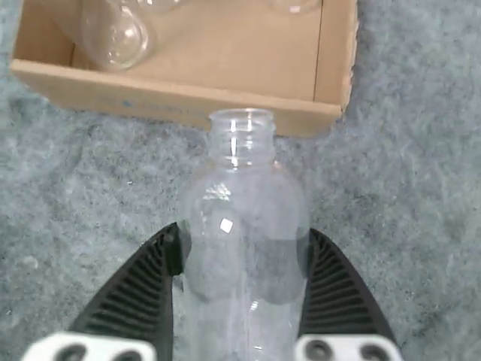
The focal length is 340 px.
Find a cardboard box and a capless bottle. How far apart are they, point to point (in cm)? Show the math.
Cardboard box: at (179, 96), depth ≈ 15.9 cm
Capless bottle: at (242, 195), depth ≈ 11.5 cm
Offset in the image plane ≈ 5.4 cm
Depth offset = 15.9 - 11.5 = 4.4 cm
Straight-line distance = √(offset in the image plane² + depth offset²) = √(5.4² + 4.4²) = 7.0 cm
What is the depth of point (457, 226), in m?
0.219
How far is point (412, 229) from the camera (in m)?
0.217
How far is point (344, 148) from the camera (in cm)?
21.9
